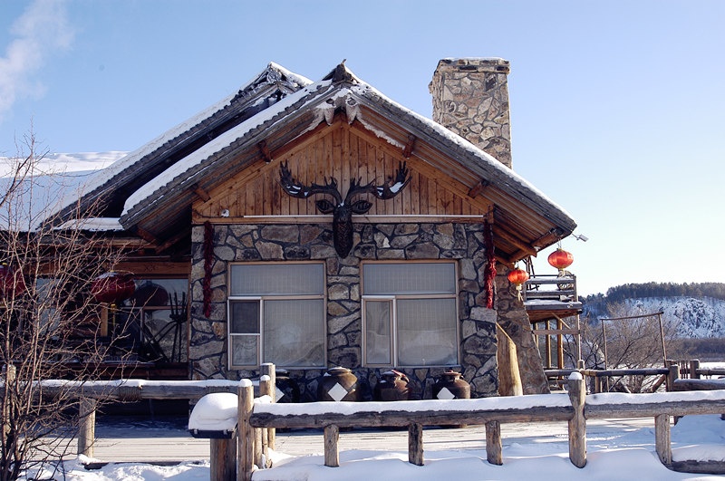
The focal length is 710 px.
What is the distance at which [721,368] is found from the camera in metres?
11.1

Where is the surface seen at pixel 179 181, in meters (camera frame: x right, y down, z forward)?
(-2.51, -0.81, 9.73)

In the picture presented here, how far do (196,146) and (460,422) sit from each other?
918 cm

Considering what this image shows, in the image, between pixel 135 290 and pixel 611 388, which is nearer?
pixel 135 290

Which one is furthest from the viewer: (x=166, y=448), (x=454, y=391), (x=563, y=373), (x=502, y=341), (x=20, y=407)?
(x=563, y=373)

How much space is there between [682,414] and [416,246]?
5181 mm

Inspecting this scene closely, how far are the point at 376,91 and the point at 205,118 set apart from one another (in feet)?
14.4

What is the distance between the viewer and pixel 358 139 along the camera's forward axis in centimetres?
1104

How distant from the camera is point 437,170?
36.1 feet

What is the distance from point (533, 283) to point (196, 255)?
12.9 m

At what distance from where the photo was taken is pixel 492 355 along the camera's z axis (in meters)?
10.7

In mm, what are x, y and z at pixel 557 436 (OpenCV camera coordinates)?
(2426, 2432, 8805)

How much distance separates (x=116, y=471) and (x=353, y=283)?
15.9ft

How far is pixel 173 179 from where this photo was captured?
9.69m

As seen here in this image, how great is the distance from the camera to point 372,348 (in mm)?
10789

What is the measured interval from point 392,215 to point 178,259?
413cm

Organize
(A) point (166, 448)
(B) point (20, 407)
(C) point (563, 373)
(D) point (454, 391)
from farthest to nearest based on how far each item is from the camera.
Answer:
(C) point (563, 373) > (D) point (454, 391) > (A) point (166, 448) > (B) point (20, 407)

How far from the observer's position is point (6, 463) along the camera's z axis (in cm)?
566

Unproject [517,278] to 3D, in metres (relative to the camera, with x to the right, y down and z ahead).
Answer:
(2.72, 0.67, 12.41)

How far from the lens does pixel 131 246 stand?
11.9 m

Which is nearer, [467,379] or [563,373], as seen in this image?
[467,379]

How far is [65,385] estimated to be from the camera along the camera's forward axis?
6504 mm

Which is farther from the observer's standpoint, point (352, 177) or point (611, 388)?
point (611, 388)
